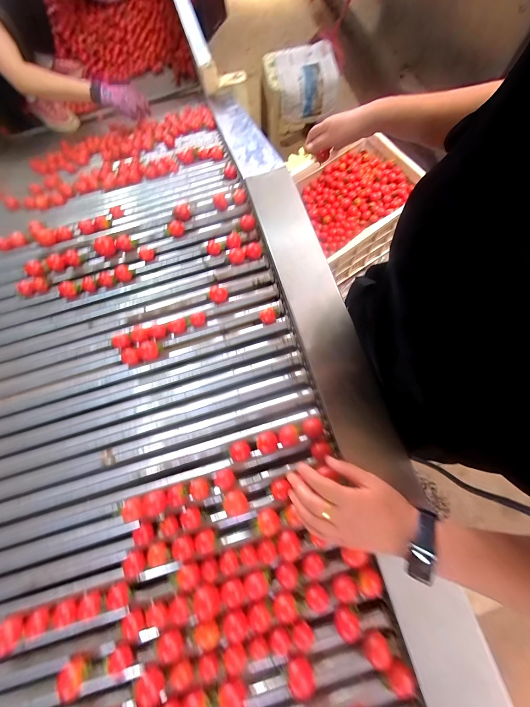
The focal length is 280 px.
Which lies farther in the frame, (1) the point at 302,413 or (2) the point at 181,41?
(2) the point at 181,41

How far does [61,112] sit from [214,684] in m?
1.630

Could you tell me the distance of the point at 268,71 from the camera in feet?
3.517

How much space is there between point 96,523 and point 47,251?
1.578ft

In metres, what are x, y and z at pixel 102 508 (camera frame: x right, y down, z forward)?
(-0.237, 0.221, 0.432)

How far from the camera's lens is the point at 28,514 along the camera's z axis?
0.438 meters

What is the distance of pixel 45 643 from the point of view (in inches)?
15.68

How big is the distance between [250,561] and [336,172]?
104.4 centimetres

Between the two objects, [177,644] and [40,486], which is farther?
[40,486]

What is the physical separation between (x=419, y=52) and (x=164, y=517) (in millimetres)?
2176

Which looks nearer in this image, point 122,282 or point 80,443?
point 80,443

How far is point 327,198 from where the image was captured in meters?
0.916

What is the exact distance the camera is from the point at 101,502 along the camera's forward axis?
1.421 ft

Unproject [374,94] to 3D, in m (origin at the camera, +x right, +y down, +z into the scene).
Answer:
(0.692, -1.646, 1.615)

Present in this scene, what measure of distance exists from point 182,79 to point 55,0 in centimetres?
54.7

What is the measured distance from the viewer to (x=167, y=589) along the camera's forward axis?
1.319 feet

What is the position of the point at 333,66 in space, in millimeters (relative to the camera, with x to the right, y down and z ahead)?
(283, -1189, 1044)

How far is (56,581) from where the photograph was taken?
0.416 meters

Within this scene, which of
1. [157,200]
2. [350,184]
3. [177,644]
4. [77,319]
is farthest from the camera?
[350,184]

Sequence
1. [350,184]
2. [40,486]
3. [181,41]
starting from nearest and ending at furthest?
[40,486]
[350,184]
[181,41]

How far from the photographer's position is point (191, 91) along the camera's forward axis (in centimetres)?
104.6

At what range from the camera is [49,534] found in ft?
1.414

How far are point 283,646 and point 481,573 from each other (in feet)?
0.791
